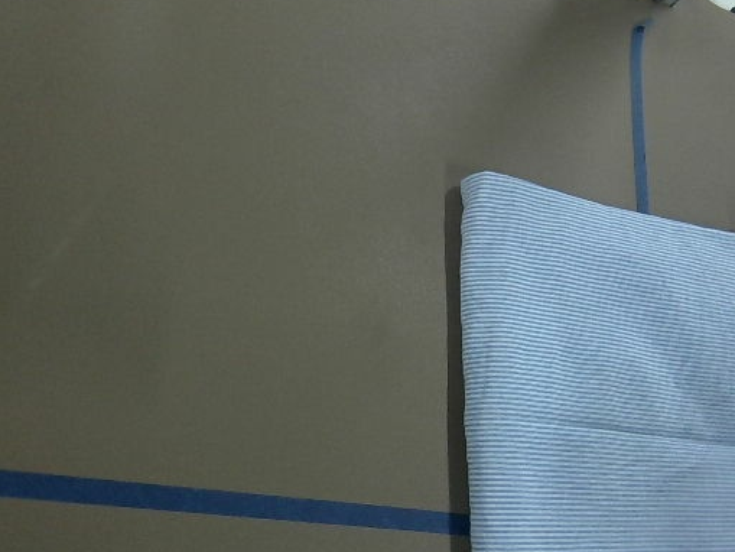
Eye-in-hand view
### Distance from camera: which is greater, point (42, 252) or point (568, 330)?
point (568, 330)

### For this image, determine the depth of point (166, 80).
333 mm

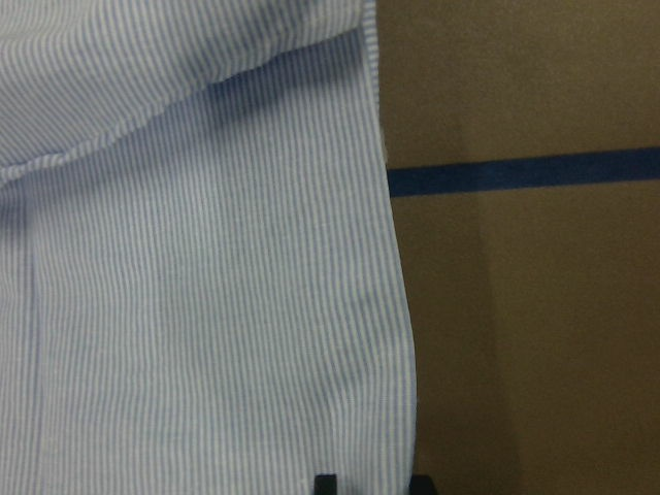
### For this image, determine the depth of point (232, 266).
173 mm

